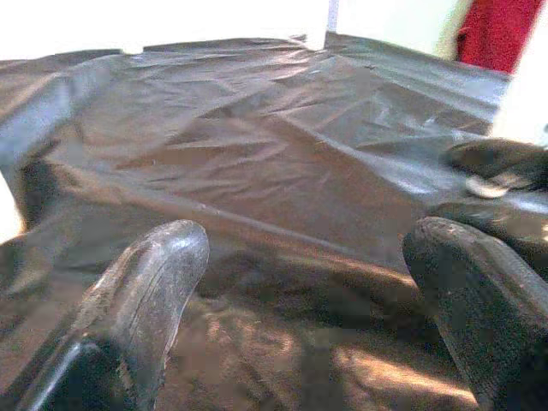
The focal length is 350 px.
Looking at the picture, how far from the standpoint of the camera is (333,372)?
14.8 centimetres

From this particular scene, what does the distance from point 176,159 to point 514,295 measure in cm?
23.8

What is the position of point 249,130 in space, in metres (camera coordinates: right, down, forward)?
(-0.024, -0.065, 0.302)

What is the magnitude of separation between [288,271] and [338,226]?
46mm

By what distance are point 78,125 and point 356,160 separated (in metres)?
0.25

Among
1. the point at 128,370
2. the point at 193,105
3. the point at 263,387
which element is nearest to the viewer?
the point at 128,370

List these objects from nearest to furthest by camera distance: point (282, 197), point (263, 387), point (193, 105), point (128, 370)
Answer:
point (128, 370), point (263, 387), point (282, 197), point (193, 105)

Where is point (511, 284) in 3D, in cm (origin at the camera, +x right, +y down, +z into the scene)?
(4.3, 1.5, 6.4)

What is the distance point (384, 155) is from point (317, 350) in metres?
0.17

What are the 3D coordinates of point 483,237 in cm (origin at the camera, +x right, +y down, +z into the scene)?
(4.5, 0.7, 7.6)

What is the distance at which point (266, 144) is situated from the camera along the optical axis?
0.931 feet

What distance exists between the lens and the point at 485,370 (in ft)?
0.23

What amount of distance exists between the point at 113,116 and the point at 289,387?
292 millimetres

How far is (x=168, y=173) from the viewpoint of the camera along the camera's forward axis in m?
0.25

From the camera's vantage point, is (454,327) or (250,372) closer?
(454,327)

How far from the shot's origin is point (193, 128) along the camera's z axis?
0.996 ft

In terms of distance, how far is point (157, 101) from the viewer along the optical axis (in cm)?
35.4

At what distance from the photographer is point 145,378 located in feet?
0.22

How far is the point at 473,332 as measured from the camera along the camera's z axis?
7.2cm

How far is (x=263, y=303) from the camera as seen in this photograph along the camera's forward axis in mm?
172

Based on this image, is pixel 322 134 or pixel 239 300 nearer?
pixel 239 300

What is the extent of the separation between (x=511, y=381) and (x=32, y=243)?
0.23 m

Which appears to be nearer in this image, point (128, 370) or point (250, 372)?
point (128, 370)
